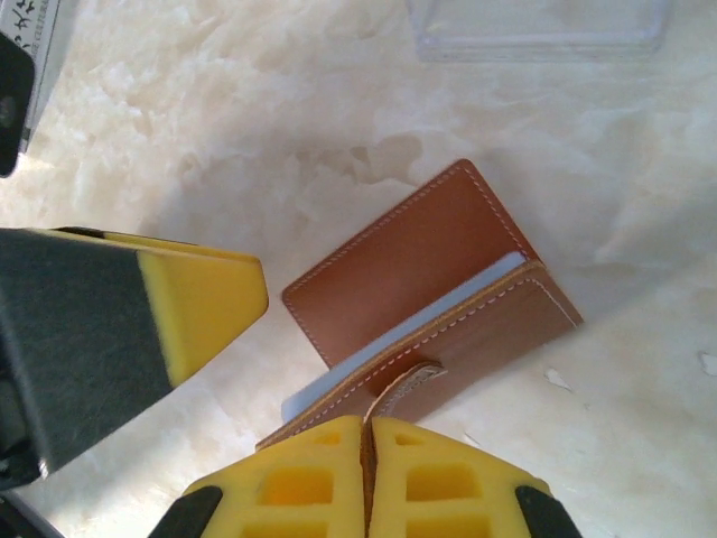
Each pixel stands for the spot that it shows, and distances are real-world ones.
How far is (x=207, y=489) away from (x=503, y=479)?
4.3cm

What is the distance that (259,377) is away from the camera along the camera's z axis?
23.9 centimetres

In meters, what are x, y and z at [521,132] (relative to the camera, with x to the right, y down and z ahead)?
(0.072, -0.063, 0.195)

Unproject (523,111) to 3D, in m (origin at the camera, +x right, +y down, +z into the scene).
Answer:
(0.074, -0.073, 0.196)

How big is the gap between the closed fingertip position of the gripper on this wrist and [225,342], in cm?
4.9

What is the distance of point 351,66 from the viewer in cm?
24.5

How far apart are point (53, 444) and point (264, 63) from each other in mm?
246

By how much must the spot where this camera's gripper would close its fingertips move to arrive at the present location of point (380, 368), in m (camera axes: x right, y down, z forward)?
(0.006, -0.008, 0.035)

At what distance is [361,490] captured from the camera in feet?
0.207

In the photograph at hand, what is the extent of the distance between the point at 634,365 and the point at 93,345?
0.176 meters

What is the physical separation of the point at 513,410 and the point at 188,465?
0.184 m

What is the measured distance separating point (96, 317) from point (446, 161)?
0.531ft

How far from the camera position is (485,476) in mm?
66

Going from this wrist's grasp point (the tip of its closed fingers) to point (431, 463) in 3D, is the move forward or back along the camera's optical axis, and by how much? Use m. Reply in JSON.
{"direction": "back", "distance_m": 0.022}

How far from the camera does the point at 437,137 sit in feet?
0.702

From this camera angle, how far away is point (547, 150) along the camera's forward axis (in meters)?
0.189

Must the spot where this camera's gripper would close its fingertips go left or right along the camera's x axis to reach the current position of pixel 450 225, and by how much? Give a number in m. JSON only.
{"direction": "right", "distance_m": 0.037}

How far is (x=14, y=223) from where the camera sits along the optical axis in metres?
0.391

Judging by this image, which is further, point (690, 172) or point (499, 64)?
point (499, 64)

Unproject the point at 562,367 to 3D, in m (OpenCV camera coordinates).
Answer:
(0.080, 0.037, 0.173)

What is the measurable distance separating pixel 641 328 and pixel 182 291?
0.159 metres

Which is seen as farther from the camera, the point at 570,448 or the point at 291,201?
the point at 291,201

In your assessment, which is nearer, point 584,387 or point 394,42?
point 584,387

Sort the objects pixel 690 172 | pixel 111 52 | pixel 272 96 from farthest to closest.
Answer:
pixel 111 52, pixel 272 96, pixel 690 172

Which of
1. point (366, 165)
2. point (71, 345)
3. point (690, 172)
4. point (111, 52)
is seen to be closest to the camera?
point (71, 345)

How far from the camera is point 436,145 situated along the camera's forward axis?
21.3cm

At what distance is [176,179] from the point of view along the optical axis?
29.8cm
